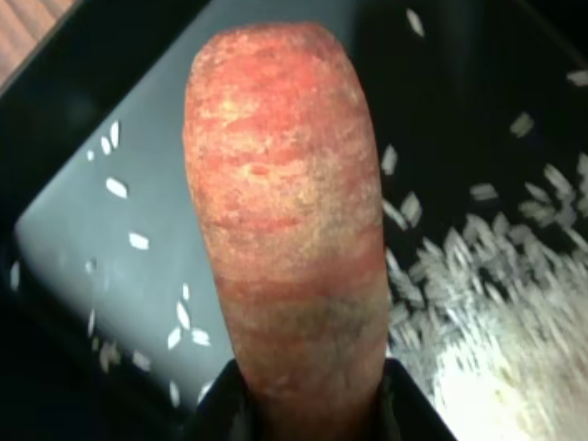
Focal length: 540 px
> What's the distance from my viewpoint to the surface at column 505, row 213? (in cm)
roughly 16.0 centimetres
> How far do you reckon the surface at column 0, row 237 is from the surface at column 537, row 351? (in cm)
roughly 16.5 centimetres
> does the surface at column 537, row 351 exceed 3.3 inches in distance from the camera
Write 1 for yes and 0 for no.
1
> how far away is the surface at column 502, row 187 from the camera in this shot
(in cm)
roughly 15.9 centimetres
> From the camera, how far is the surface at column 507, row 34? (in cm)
roughly 15.2 centimetres
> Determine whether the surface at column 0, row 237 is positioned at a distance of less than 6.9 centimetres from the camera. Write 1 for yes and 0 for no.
0
